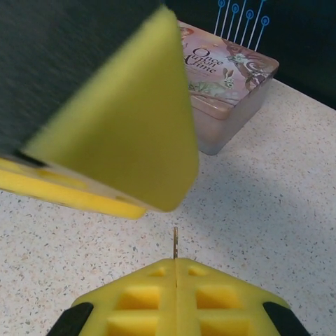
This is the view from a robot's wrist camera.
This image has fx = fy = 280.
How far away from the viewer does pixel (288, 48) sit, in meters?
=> 0.535
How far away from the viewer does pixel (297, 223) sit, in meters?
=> 0.341
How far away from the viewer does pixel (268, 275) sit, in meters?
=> 0.295
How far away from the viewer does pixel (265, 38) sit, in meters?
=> 0.557
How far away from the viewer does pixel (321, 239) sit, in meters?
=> 0.328
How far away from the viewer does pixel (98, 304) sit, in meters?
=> 0.063
